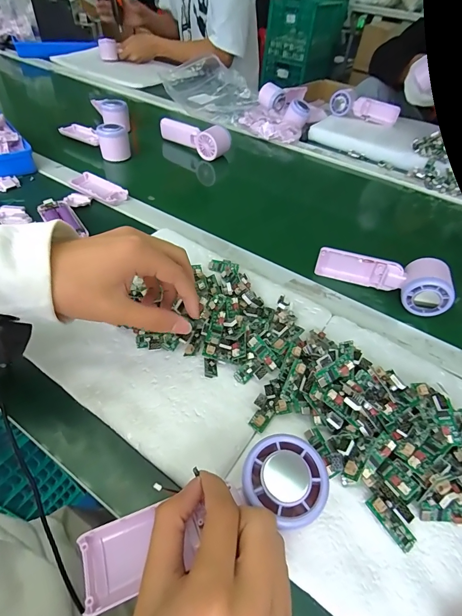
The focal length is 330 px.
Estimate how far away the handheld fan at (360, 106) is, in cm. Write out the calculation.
Endpoints: (330, 99), (399, 113)
Real size: about 17.7 cm
Apparent size = sqrt((399 - 330)^2 + (113 - 99)^2) = 70 px
Distance = focal length * real size / apparent size = 330 * 17.7 / 70 = 83.4 cm
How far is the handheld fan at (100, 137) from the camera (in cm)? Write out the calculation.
Endpoints: (60, 133), (128, 134)
Real size: about 13.8 cm
Apparent size = sqrt((128 - 60)^2 + (134 - 133)^2) = 68 px
Distance = focal length * real size / apparent size = 330 * 13.8 / 68 = 67.0 cm
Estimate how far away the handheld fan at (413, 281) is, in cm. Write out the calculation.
Endpoints: (314, 273), (454, 287)
Real size: about 18.0 cm
Apparent size = sqrt((454 - 314)^2 + (287 - 273)^2) = 141 px
Distance = focal length * real size / apparent size = 330 * 18.0 / 141 = 42.1 cm
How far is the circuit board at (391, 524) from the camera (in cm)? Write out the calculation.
Endpoints: (371, 497), (412, 548)
Real size: about 4.8 cm
Apparent size = sqrt((412 - 371)^2 + (548 - 497)^2) = 65 px
Distance = focal length * real size / apparent size = 330 * 4.8 / 65 = 24.4 cm
